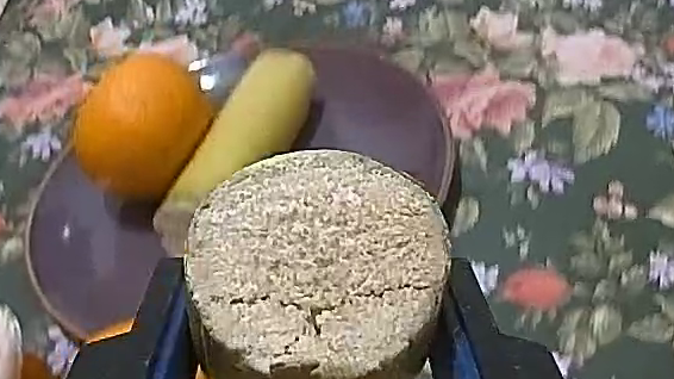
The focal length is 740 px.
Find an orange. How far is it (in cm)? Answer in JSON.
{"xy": [145, 116], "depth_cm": 31.1}
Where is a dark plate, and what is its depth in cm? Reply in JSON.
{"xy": [92, 250], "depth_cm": 31.9}
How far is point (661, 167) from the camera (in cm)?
29.8
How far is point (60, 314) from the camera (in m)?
0.278
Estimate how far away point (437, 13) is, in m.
0.424
